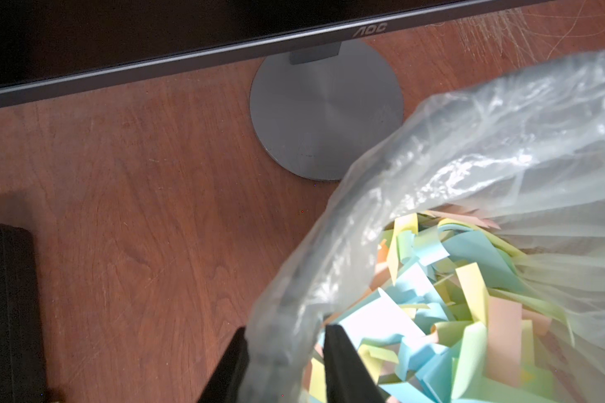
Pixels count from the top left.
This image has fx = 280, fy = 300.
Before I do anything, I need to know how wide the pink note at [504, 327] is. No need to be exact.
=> 2 cm
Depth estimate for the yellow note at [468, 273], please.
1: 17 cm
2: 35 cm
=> 1
